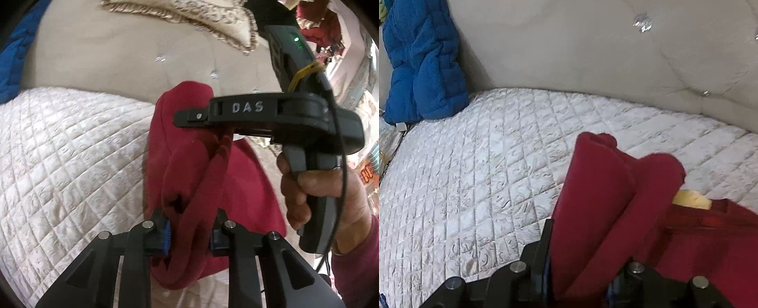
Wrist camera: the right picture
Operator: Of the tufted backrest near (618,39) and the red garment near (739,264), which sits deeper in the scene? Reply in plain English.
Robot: The tufted backrest, by depth.
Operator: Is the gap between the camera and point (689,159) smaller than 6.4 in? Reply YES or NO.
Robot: NO.
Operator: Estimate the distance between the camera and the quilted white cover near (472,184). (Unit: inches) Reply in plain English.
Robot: Around 12.4 in.
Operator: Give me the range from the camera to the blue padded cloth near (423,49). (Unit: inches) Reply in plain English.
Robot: I'd estimate 15.7 in.
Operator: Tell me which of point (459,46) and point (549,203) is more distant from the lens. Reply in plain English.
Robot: The farther one is point (459,46).
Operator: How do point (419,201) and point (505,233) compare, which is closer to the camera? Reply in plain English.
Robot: Point (505,233), it seems.
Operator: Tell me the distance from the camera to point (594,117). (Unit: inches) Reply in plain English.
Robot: Point (594,117) sits about 12.7 in away.
